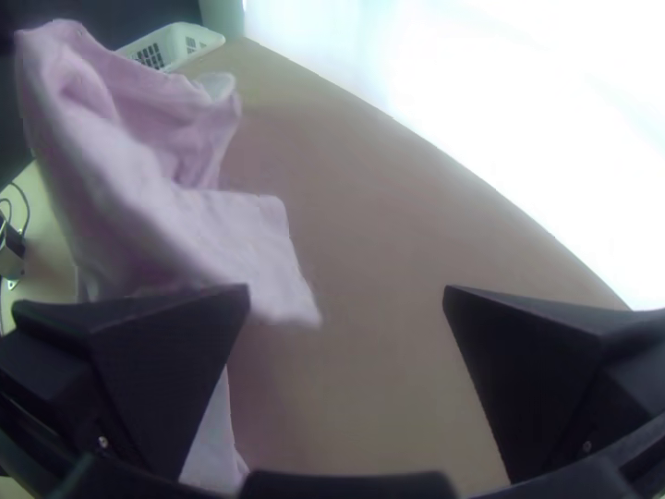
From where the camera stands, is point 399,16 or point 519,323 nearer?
point 519,323

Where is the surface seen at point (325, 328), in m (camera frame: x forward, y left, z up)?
(0.324, 0.008, -0.082)

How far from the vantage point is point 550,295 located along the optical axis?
0.334 metres

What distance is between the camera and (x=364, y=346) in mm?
315

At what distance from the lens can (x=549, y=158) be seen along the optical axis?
51.3cm

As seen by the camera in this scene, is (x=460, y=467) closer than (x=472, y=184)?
Yes

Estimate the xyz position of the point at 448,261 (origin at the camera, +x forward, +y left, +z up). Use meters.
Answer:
(0.362, -0.137, -0.016)

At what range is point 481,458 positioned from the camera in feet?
0.817

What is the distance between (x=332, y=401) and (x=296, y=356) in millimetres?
59

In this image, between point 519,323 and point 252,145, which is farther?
point 252,145

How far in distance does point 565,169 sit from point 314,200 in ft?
1.657

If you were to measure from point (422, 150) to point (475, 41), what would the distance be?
287 mm

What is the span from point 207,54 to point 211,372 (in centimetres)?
78.0

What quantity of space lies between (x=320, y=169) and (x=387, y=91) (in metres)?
0.465

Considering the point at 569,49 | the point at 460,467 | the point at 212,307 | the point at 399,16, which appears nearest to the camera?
the point at 212,307

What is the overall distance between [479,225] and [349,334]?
222 millimetres

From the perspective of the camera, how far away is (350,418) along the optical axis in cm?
27.9

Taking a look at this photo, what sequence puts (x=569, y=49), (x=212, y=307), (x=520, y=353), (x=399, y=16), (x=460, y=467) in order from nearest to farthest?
1. (x=520, y=353)
2. (x=212, y=307)
3. (x=460, y=467)
4. (x=569, y=49)
5. (x=399, y=16)

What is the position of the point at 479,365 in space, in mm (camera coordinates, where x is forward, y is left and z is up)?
(83, -43, -36)

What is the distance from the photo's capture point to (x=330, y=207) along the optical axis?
1.305 feet

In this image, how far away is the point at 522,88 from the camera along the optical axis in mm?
466

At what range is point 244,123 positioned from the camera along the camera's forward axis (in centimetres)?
47.7

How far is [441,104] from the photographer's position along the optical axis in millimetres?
650
